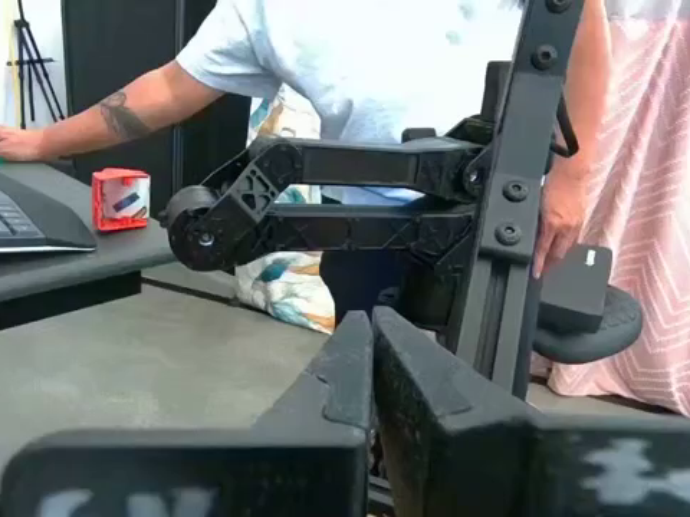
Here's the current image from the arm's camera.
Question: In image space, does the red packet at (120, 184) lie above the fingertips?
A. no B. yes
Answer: B. yes

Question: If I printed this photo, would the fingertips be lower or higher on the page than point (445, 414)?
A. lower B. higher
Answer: B. higher

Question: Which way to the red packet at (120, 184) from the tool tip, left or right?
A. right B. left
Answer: B. left

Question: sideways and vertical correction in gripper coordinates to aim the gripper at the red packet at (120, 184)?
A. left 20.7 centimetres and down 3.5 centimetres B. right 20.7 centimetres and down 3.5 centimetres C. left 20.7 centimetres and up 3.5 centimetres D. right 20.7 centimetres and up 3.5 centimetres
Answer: A. left 20.7 centimetres and down 3.5 centimetres

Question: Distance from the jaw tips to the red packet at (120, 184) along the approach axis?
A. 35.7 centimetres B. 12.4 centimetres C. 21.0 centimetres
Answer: A. 35.7 centimetres

